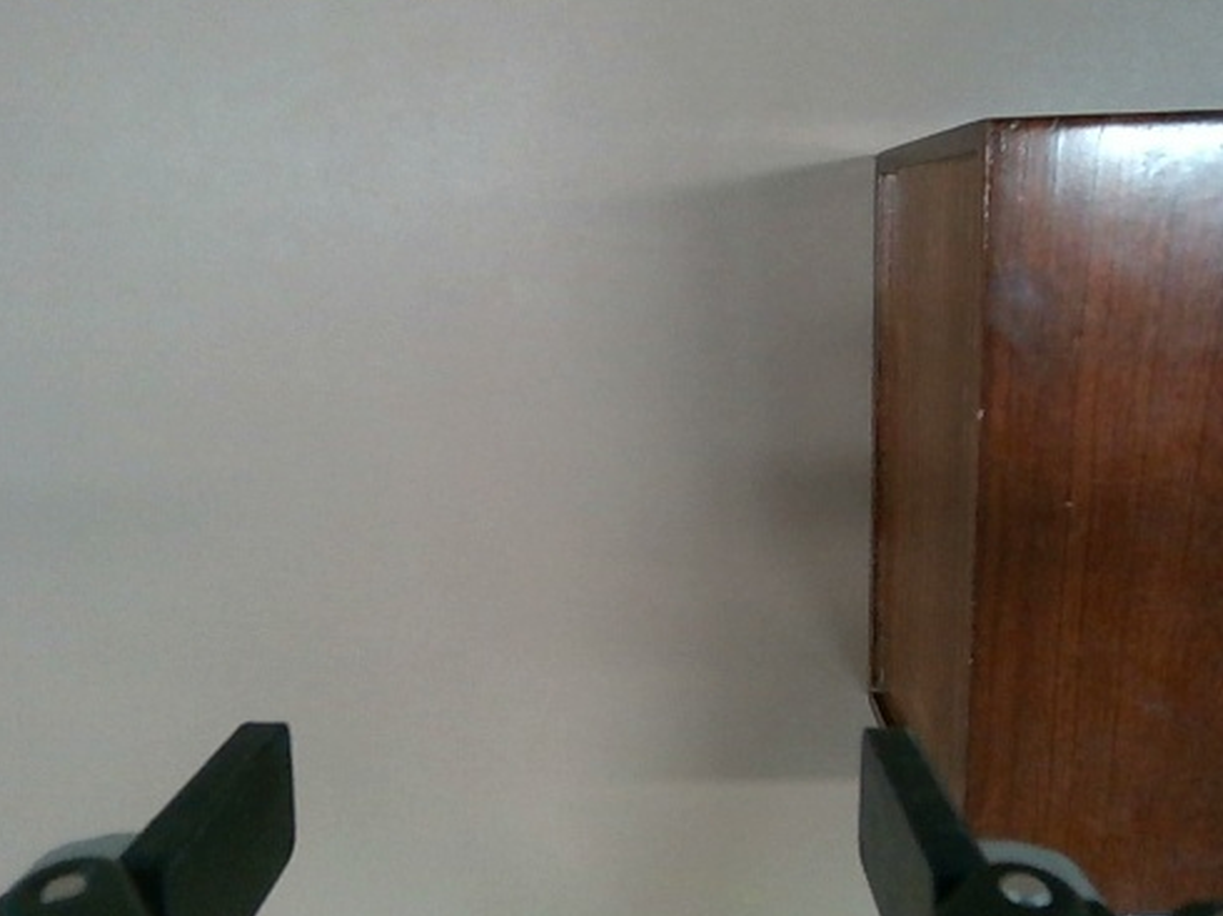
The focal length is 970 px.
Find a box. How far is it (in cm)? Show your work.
Position in the image: (1166, 500)
Opposite edges: (1148, 116), (1148, 909)
Size in the image = 909 - 116 = 793 px
Physical size ≈ 33.3 cm
Distance = focal length * physical size / size in the image = 970 * 33.3 / 793 = 40.7 cm
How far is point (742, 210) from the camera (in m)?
0.58
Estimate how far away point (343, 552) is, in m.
0.64
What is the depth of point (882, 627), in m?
0.60
